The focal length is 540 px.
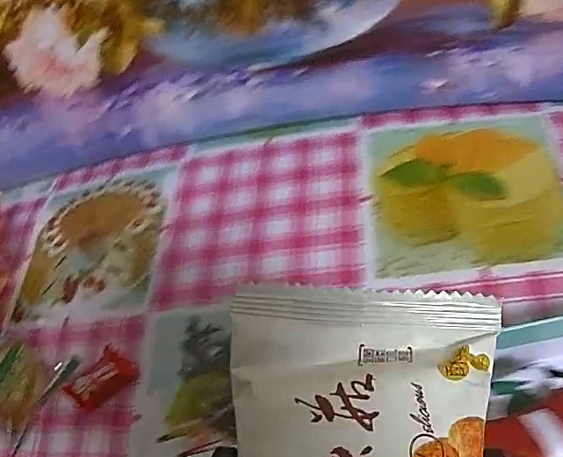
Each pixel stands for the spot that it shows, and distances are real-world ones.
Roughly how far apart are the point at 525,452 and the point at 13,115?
411 mm

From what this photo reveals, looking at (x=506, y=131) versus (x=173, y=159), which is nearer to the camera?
(x=506, y=131)

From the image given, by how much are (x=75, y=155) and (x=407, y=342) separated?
35.9 cm

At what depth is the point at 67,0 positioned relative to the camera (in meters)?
0.329

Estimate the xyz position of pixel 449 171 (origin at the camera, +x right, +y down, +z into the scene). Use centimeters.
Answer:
(9.6, -3.5, 30.2)

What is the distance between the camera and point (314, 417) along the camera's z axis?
0.103 meters

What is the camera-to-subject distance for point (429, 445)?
9.5cm

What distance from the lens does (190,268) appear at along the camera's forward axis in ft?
1.015

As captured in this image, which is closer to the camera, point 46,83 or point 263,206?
point 263,206

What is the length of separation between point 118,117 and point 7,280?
0.464 ft

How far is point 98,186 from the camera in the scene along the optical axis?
387mm

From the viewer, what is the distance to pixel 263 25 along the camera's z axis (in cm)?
32.5

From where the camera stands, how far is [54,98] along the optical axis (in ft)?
1.233

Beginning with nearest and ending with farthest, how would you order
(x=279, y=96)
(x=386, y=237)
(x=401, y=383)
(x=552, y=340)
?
(x=401, y=383) < (x=552, y=340) < (x=386, y=237) < (x=279, y=96)

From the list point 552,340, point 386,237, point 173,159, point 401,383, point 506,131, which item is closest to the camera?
point 401,383

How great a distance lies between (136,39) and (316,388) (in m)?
0.303

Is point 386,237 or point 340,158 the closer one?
point 386,237

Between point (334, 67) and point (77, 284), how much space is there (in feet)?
0.697

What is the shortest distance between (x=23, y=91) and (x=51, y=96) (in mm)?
26

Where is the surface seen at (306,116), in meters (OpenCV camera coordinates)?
(0.016, -0.075, 0.358)

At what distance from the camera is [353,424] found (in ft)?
0.330

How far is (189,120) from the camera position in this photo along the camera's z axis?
0.373m

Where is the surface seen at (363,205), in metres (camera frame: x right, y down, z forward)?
(0.046, -0.013, 0.303)
